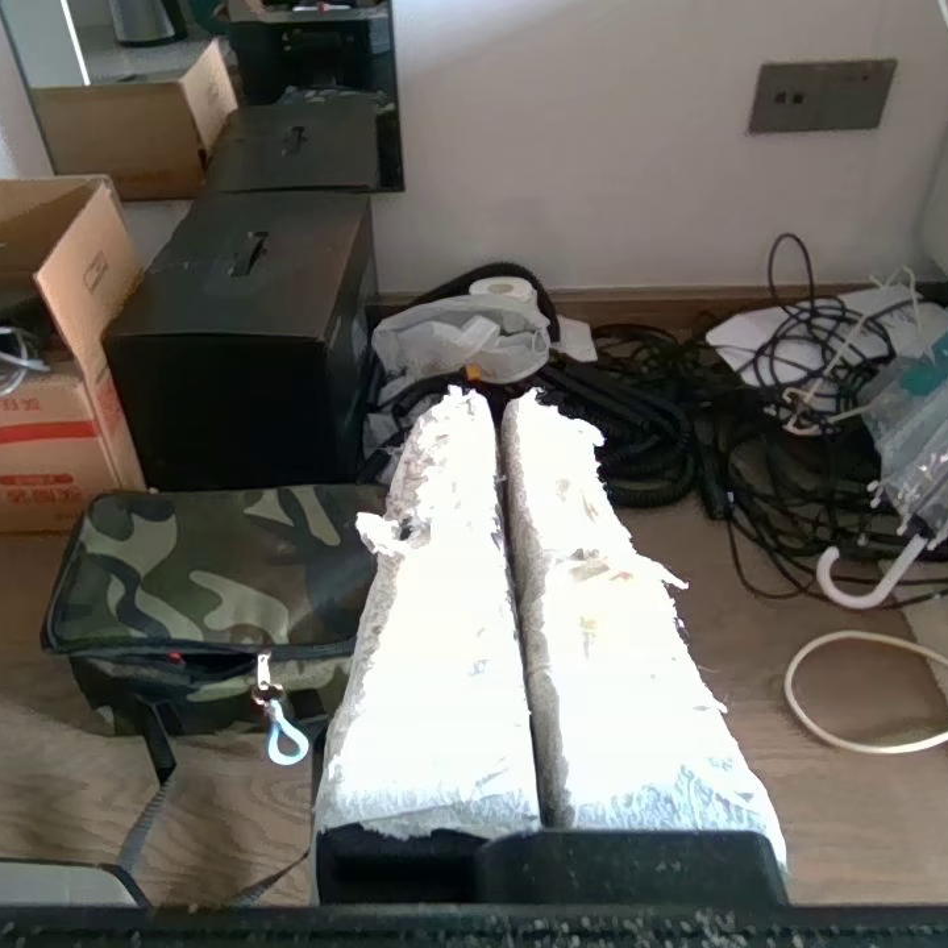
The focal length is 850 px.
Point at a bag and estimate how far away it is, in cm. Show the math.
Location: (216, 577)
Edges: (210, 492), (219, 730)
Apparent size = sqrt((219 - 210)**2 + (730 - 492)**2) = 238 px
Physical size ~ 22.9 cm
Depth = focal length * physical size / apparent size = 850 * 22.9 / 238 = 81.8 cm
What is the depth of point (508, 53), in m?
1.11
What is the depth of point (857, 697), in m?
0.86
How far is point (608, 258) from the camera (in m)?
1.32
